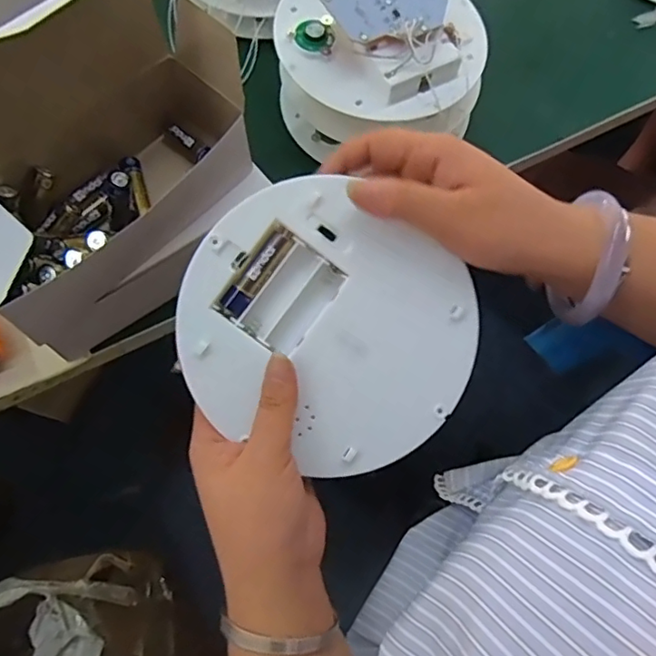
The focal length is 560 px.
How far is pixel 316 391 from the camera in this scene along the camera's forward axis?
292 mm

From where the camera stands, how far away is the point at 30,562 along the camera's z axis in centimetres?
96.6

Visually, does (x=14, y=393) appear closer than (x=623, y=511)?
No

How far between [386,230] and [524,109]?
0.300 meters

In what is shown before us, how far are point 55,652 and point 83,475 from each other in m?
0.654

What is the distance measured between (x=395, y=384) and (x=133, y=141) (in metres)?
0.238

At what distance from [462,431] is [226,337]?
0.325 m

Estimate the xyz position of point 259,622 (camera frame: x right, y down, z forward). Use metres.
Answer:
(-0.031, 0.133, 0.249)

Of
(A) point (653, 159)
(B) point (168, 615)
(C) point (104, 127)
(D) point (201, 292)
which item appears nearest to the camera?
(D) point (201, 292)

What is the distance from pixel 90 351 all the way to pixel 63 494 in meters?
0.771

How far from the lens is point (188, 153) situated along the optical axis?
37.3 cm

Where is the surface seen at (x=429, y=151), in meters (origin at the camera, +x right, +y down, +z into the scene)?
(0.050, -0.087, 0.278)

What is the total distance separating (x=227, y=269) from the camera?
0.284 m

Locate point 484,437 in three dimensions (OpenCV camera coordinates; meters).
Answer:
(0.151, 0.106, 0.535)

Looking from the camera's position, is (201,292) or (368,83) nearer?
(201,292)

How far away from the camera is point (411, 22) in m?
0.380

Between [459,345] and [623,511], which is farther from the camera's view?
[459,345]

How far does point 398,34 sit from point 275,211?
0.595ft

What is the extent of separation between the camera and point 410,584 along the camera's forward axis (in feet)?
1.129

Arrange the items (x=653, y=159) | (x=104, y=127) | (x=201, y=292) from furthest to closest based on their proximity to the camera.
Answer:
(x=653, y=159), (x=104, y=127), (x=201, y=292)

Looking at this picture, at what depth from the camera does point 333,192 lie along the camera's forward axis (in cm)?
28.5

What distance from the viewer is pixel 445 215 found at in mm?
269

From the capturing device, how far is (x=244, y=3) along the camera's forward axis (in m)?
0.454
